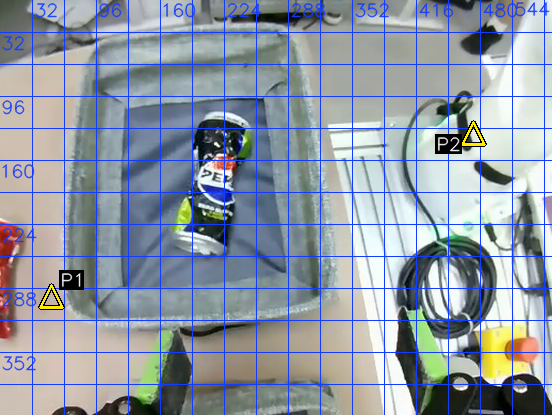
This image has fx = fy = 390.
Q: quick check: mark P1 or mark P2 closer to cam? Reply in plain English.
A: That's mark P1.
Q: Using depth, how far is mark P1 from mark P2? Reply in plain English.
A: approx 20 inches
